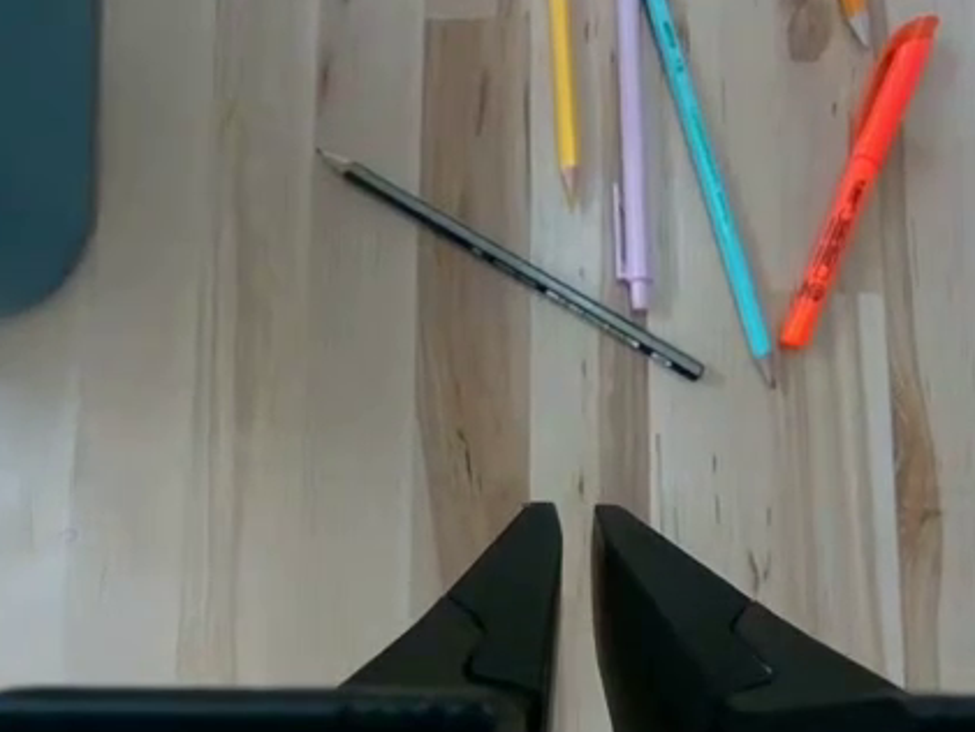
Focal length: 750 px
Q1. If a level laser beam moves upward across the image from its bottom, which of the red pen seen at (906, 56) or the pink pen seen at (633, 269) does it cross first?
A1. the pink pen

Q2. Suppose a hand passes sideways just in front of the lens, blocking the pink pen seen at (633, 269) later than the red pen seen at (906, 56). From which side, right or left, did it enter?
A2. right

Q3. If the pink pen seen at (633, 269) started tipping sideways toward the red pen seen at (906, 56), which side of the pink pen seen at (633, 269), right or left as the camera sees it, would need a brace?
A3. right

